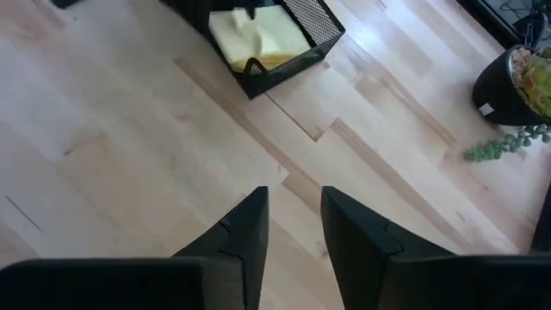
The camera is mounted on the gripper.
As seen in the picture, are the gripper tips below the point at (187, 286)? nope
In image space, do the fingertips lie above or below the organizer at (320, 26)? below
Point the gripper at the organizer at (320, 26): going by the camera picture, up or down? up
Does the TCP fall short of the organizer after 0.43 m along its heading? nope
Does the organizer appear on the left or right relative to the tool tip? right
